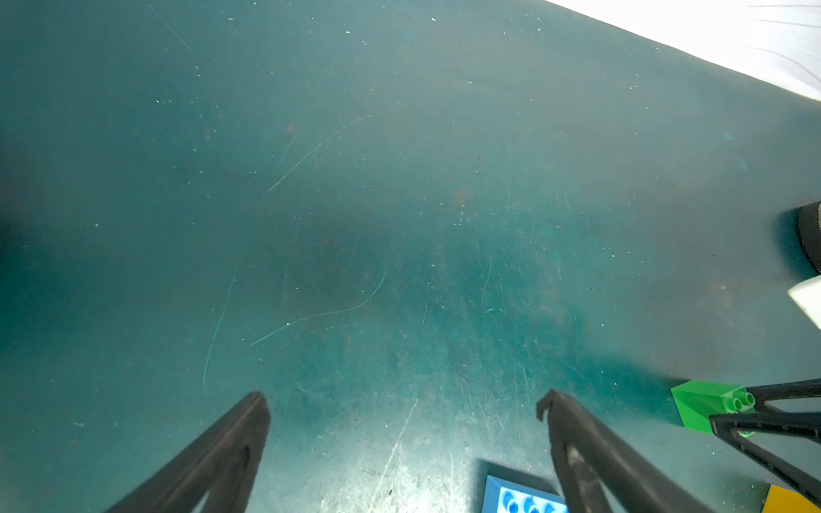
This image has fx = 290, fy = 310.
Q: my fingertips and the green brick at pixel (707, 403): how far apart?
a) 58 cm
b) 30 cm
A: b
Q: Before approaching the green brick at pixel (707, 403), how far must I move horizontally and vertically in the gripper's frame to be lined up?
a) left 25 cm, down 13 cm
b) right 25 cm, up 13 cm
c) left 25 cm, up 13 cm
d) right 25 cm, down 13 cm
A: d
